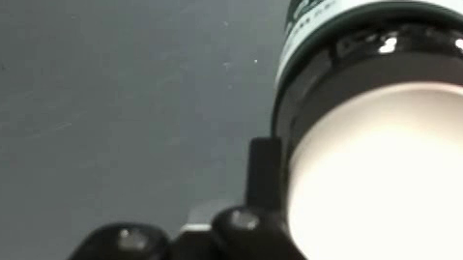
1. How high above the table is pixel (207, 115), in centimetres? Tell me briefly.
Measured up from the table, pixel (207, 115) is at 0.0 centimeters.
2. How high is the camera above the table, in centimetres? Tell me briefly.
The camera is 37.4 centimeters above the table.
